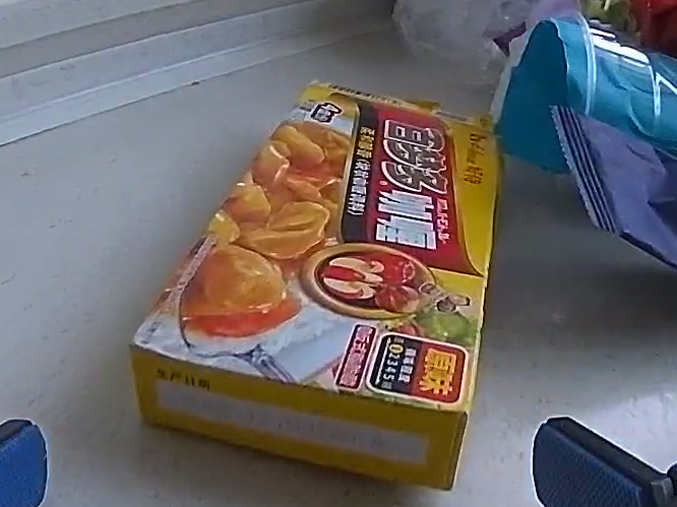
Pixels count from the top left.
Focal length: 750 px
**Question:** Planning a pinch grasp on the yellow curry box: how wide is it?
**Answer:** 6.3 centimeters

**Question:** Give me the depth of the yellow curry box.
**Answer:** 14.5 centimeters

